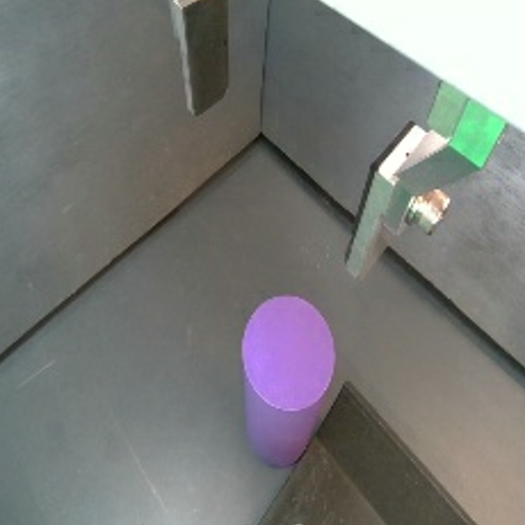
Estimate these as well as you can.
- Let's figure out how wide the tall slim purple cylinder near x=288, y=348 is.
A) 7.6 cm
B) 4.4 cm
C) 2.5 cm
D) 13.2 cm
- B) 4.4 cm
